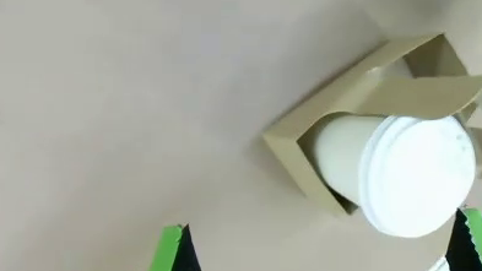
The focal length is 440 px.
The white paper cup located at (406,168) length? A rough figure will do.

It measures roughly 110 millimetres.

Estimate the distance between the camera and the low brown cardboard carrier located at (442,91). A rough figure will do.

Estimated at 276 millimetres.

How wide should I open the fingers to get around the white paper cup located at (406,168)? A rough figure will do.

It's about 77 millimetres across.

